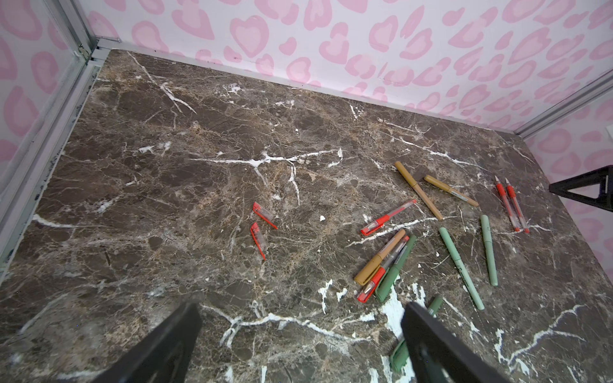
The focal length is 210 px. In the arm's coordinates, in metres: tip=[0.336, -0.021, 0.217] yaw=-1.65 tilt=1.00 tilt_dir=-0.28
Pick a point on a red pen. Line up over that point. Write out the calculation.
Red pen: pixel (375, 225)
Going straight down, the gripper lands at: (248, 317)
Offset right in the image ≈ 0.205 m
Offset up in the image ≈ 0.130 m
Image right, in the arm's axes = (cos(yaw), sin(yaw)) = (cos(-1.65), sin(-1.65)) = (-0.079, -0.997)
Image up, in the arm's axes = (-sin(yaw), cos(yaw)) = (0.997, -0.079)
Move = offset right × image right + offset up × image up = 0.205 × (-0.079, -0.997) + 0.130 × (0.997, -0.079) = (0.113, -0.215) m
Goal = tip + move = (0.336, -0.021) + (0.113, -0.215) = (0.449, -0.236) m
Length of the move = √(0.113² + (-0.215)²) = 0.243 m
Already lined up (within 0.02 m)? 0.243 ≥ 0.02, so no
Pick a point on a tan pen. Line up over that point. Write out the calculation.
Tan pen: pixel (407, 176)
Going straight down, the gripper lands at: (248, 317)
Offset right in the image ≈ 0.301 m
Offset up in the image ≈ 0.238 m
Image right, in the arm's axes = (cos(yaw), sin(yaw)) = (cos(-1.65), sin(-1.65)) = (-0.079, -0.997)
Image up, in the arm's axes = (-sin(yaw), cos(yaw)) = (0.997, -0.079)
Move = offset right × image right + offset up × image up = 0.301 × (-0.079, -0.997) + 0.238 × (0.997, -0.079) = (0.214, -0.319) m
Goal = tip + move = (0.336, -0.021) + (0.214, -0.319) = (0.550, -0.340) m
Length of the move = √(0.214² + (-0.319)²) = 0.384 m
Already lined up (within 0.02 m)? 0.384 ≥ 0.02, so no
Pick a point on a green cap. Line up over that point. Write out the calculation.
Green cap: pixel (382, 291)
Going straight down, the gripper lands at: (248, 317)
Offset right in the image ≈ 0.193 m
Offset up in the image ≈ 0.029 m
Image right, in the arm's axes = (cos(yaw), sin(yaw)) = (cos(-1.65), sin(-1.65)) = (-0.079, -0.997)
Image up, in the arm's axes = (-sin(yaw), cos(yaw)) = (0.997, -0.079)
Move = offset right × image right + offset up × image up = 0.193 × (-0.079, -0.997) + 0.029 × (0.997, -0.079) = (0.014, -0.195) m
Goal = tip + move = (0.336, -0.021) + (0.014, -0.195) = (0.350, -0.216) m
Length of the move = √(0.014² + (-0.195)²) = 0.196 m
Already lined up (within 0.02 m)? 0.196 ≥ 0.02, so no
